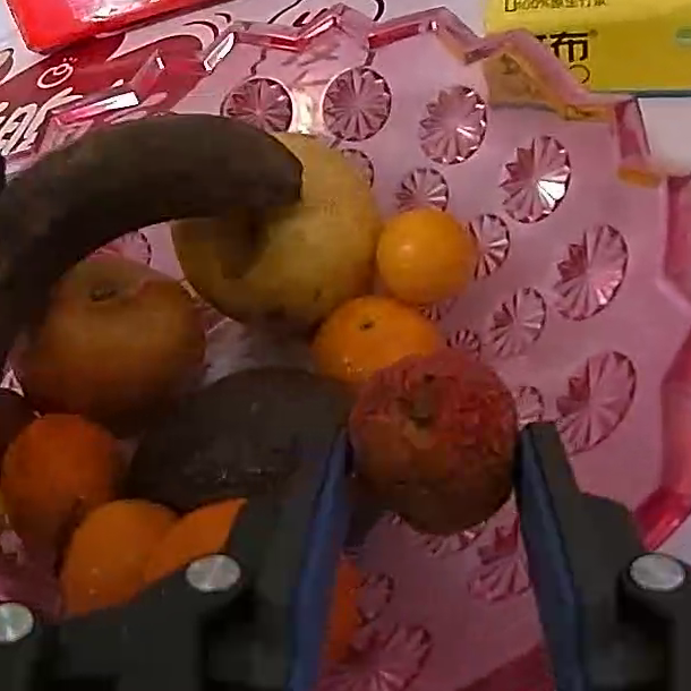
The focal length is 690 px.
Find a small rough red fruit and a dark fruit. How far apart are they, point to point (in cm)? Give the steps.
Small rough red fruit: pixel (429, 423), depth ≈ 10.8 cm
Dark fruit: pixel (248, 434), depth ≈ 16.2 cm
Gap in the image plane ≈ 4.8 cm
Depth gap = 16.2 − 10.8 = 5.4 cm
Distance = √(gap in the image plane² + depth gap²) = √(4.8² + 5.4²) = 7.2 cm
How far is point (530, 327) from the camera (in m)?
0.206
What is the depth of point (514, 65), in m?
0.230
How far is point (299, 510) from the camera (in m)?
0.090
